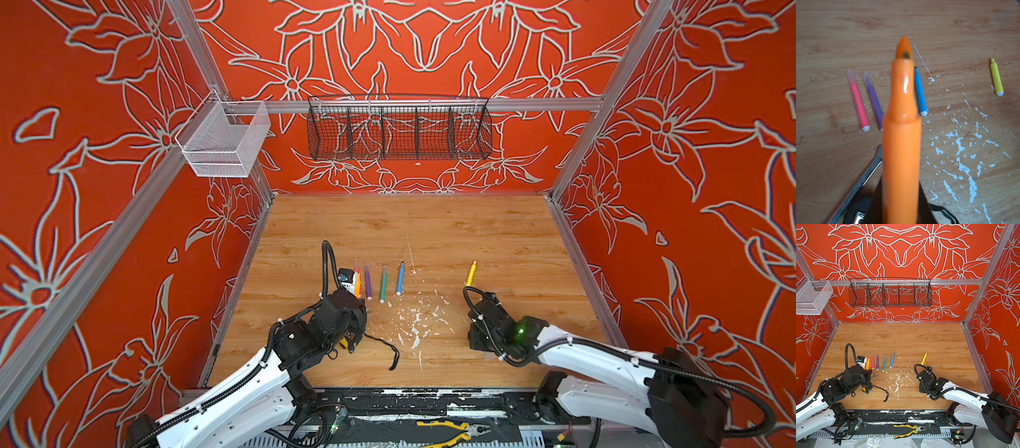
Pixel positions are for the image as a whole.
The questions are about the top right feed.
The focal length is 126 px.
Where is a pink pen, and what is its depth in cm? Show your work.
Position in the image: (858, 104)
Edges: (848, 70), (867, 130)
Span in the image = sqrt((867 - 848)^2 + (130 - 70)^2) = 63 px
Real span: about 13.6 cm
Depth = focal length * real span / span in the image = 126 * 13.6 / 63 = 27.2 cm
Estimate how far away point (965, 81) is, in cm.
33.4
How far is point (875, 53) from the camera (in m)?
0.330
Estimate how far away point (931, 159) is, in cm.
24.3
